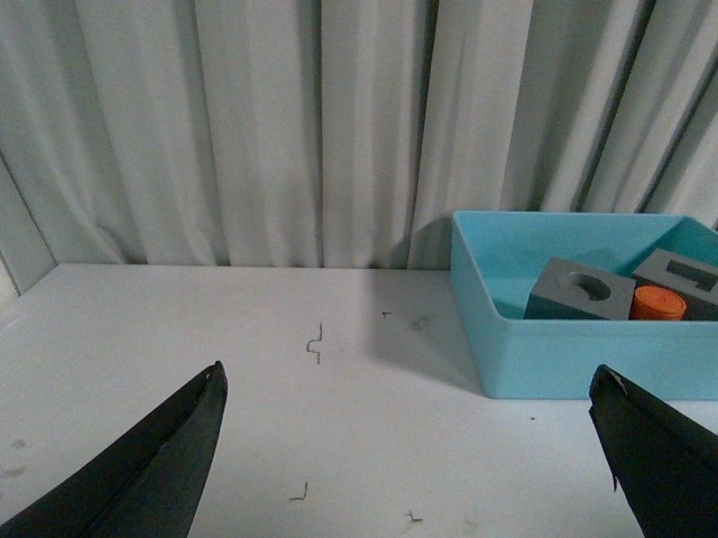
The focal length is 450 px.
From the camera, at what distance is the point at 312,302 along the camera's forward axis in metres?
0.58

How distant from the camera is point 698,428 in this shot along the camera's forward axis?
0.08 meters

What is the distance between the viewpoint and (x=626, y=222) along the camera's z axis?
0.58 m

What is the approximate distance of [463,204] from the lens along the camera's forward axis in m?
0.58

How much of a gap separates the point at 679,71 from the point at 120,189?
67.8 centimetres

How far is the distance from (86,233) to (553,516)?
2.102ft

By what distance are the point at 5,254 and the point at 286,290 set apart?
1.171 feet

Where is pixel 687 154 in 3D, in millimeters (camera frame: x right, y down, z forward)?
(401, -149, 541)

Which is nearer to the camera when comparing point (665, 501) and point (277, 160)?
point (665, 501)

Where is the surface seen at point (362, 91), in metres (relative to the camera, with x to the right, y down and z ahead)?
(0.004, -0.205, 0.496)

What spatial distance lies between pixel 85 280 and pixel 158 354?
21.3 cm

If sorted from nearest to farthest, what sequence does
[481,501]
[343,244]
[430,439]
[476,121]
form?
[481,501], [430,439], [476,121], [343,244]

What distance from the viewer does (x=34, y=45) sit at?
488 mm

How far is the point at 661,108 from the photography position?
1.653ft

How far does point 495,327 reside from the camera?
40.5 cm

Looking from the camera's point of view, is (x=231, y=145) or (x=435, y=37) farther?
(x=231, y=145)

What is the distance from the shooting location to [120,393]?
1.450 ft

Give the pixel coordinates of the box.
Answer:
(572, 353)
